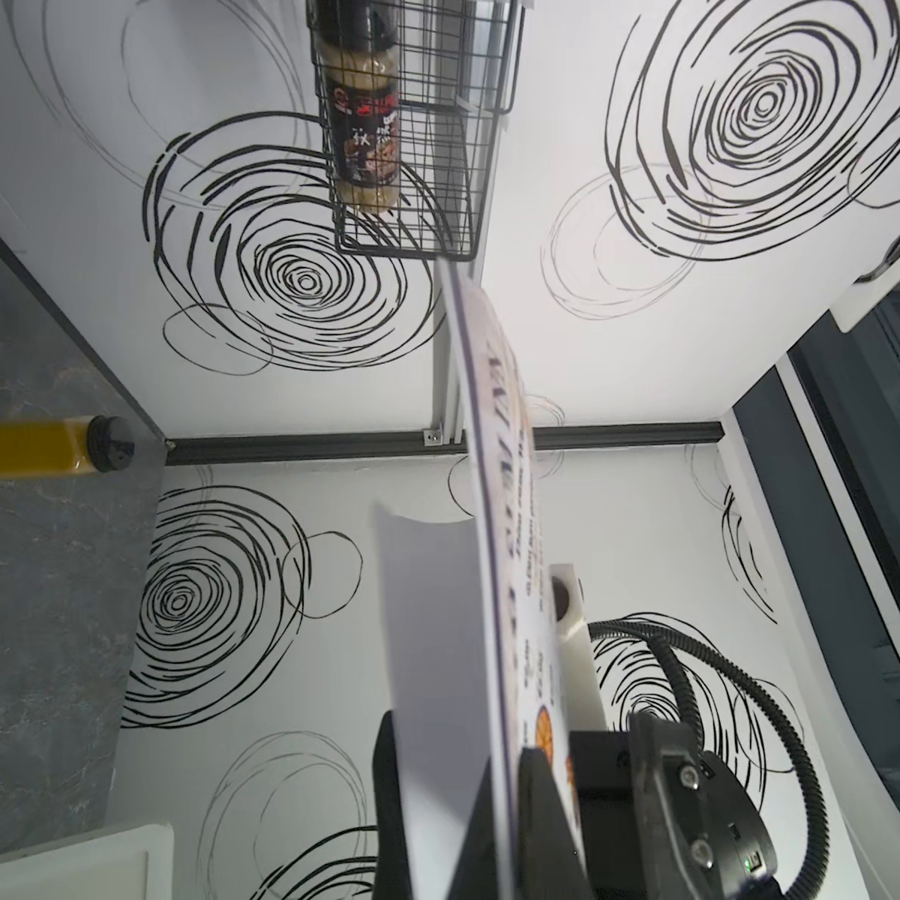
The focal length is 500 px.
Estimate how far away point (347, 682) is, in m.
0.69
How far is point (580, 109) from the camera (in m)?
0.44
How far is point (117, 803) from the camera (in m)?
0.59
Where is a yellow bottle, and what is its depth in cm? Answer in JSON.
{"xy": [25, 445], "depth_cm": 38.2}
